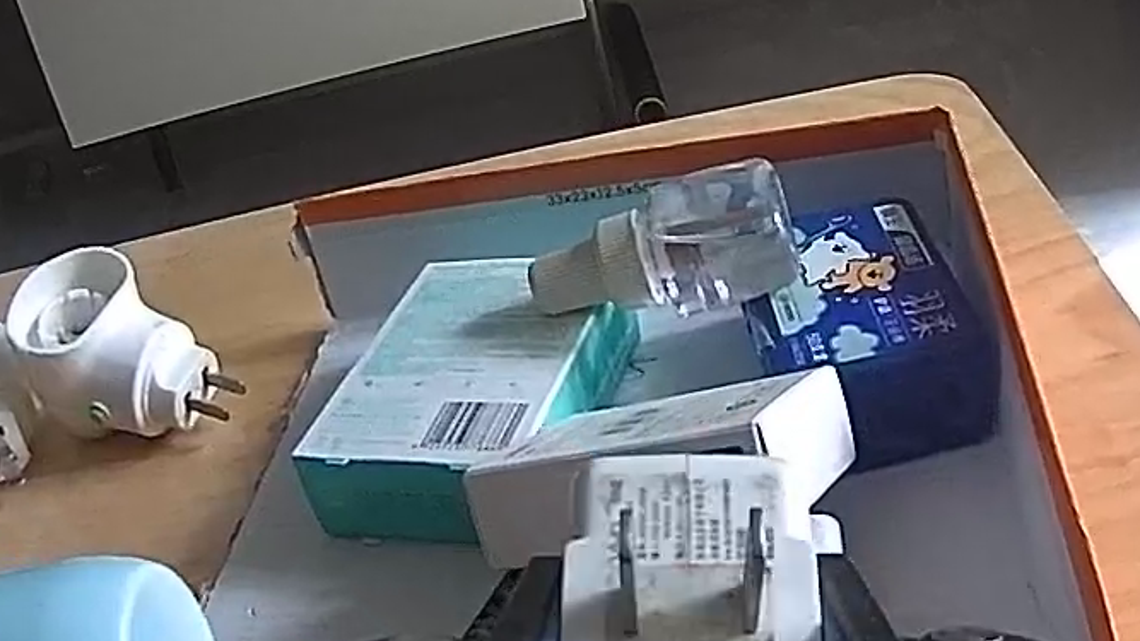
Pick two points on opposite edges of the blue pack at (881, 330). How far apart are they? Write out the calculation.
Real size ≈ 5.7 cm
Edges: (759, 365), (974, 304)
Size in pixels = √((974 - 759)² + (365 - 304)²) = 223 px
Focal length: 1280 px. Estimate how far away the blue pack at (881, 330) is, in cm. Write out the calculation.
Depth = focal length × real size / size in pixels = 1280 × 5.7 / 223 = 32.7 cm
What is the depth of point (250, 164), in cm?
153.1
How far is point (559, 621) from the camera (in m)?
0.115
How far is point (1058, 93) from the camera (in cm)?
132.1
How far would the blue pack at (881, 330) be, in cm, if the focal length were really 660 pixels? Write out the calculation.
Depth = focal length × real size / size in pixels = 660 × 5.7 / 223 = 16.9 cm
